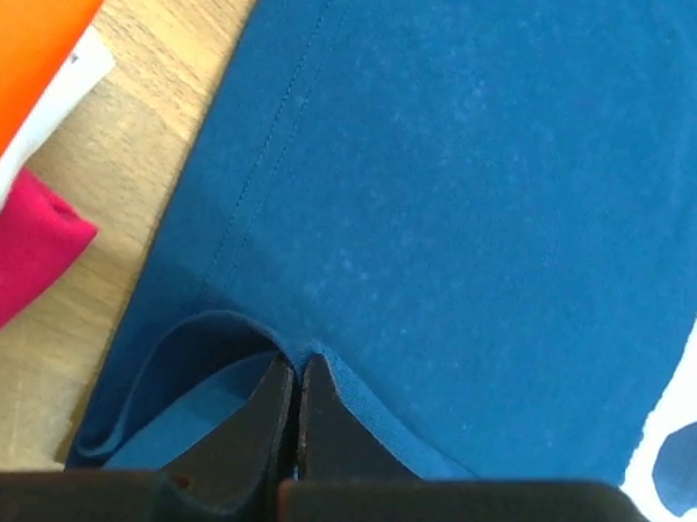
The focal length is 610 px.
The distance from the camera to the spot at (348, 195) is 20.3 centimeters.
Along the camera's viewing axis, the spot at (520, 438) is 26.5 centimeters out.
The distance separating the spot at (197, 190) and the spot at (691, 516) is roughly 34.2 centimeters.
The estimated depth of the spot at (435, 201) from the camera is 22.1 centimeters.
Depth-wise, of the spot at (691, 516) and the spot at (222, 173), the nearer is the spot at (222, 173).
In this image, the depth of the spot at (197, 190) is roughly 17.8 centimeters.
